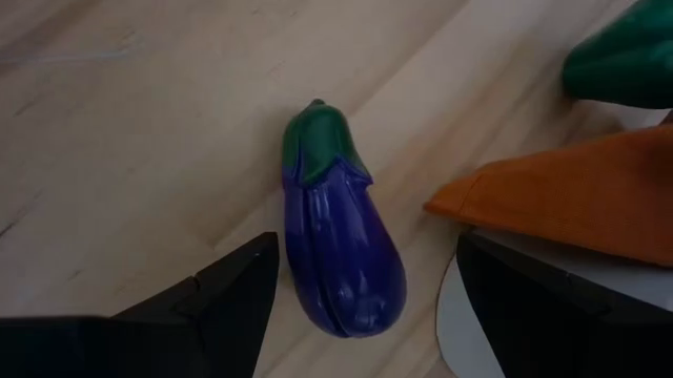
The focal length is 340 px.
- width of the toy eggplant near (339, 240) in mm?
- 27 millimeters
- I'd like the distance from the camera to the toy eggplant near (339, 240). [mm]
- 93 millimeters
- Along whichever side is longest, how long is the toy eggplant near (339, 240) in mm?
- 68 millimeters
